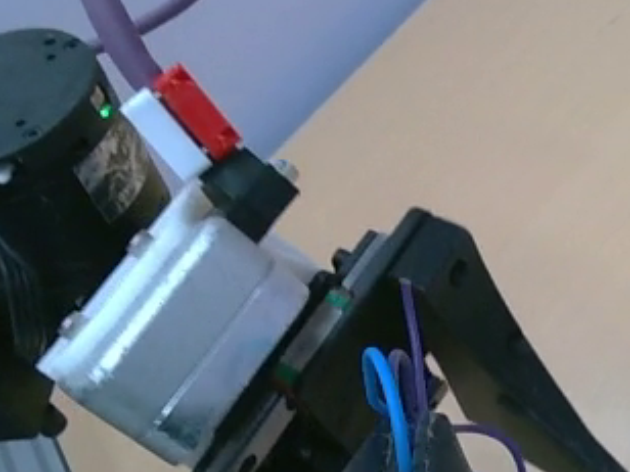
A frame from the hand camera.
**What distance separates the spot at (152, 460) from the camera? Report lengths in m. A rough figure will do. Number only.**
0.61

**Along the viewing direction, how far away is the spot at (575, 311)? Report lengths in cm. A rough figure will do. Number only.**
47

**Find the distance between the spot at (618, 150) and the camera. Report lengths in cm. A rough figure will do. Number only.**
53

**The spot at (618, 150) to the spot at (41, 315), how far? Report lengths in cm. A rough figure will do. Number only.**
42

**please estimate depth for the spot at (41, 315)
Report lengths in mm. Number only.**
212

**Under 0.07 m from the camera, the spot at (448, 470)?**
No.

